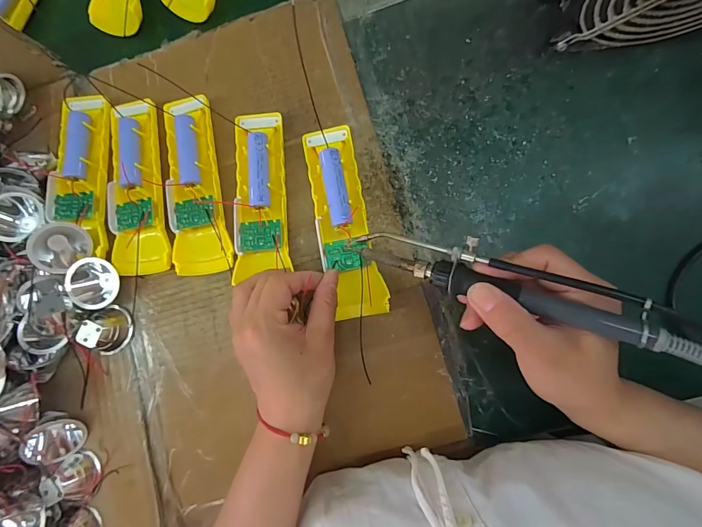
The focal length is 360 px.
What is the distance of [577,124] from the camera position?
295 millimetres

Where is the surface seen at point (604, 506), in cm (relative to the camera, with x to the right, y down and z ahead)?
(12.7, 12.2, 19.3)

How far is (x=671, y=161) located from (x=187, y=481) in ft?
1.534

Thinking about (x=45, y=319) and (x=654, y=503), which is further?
(x=45, y=319)

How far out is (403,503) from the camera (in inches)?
8.76

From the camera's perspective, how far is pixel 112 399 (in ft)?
1.012

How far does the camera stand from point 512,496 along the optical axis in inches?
8.08

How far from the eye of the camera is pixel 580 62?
0.965 ft

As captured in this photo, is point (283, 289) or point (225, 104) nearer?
point (283, 289)

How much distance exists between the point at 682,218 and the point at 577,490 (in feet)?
0.717

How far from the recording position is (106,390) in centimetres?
31.0

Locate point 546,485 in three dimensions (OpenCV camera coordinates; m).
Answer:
(0.108, 0.123, 0.210)

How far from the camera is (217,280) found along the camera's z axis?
31.7 cm

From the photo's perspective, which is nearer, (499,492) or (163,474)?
(499,492)

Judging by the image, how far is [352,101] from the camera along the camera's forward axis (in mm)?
310

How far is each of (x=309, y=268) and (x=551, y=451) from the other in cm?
21.5

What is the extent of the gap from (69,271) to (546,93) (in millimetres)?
425

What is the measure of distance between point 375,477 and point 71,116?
15.22 inches

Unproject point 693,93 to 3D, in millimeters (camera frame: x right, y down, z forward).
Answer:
(257, -129, 279)

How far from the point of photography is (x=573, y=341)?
209 mm

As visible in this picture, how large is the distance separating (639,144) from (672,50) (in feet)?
0.237
